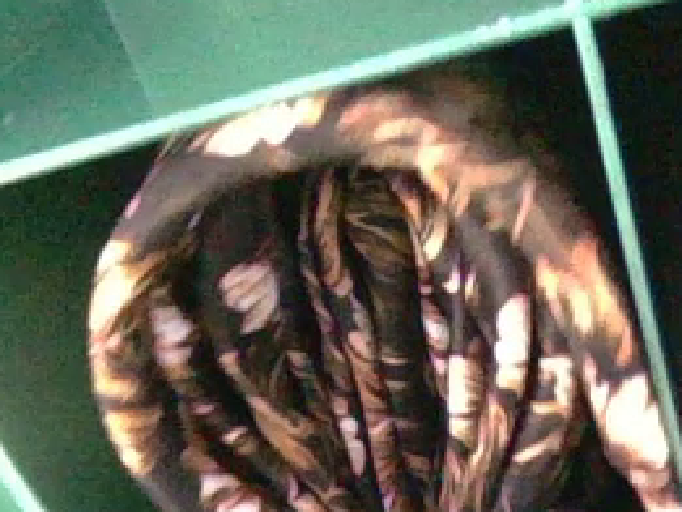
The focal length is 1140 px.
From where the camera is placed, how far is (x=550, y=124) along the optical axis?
10.2cm

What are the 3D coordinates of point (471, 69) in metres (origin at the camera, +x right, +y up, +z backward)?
(0.011, 0.016, -0.099)

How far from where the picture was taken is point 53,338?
11.3 centimetres

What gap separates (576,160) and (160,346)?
0.040m

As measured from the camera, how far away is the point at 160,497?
104 millimetres

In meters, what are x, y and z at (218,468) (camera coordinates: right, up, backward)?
(-0.011, -0.020, -0.107)

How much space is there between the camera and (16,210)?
0.112 metres

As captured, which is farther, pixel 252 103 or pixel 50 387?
pixel 50 387

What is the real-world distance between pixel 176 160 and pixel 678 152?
44 mm

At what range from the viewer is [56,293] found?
0.115 meters

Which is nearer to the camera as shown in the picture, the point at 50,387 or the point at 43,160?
the point at 43,160

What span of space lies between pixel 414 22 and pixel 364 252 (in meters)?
0.027

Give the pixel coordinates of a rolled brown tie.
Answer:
(393, 296)

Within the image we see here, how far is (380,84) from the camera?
0.090 metres

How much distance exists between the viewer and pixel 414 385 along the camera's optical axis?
112 millimetres

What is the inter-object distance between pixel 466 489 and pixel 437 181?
32mm

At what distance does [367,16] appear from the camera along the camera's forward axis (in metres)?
0.096
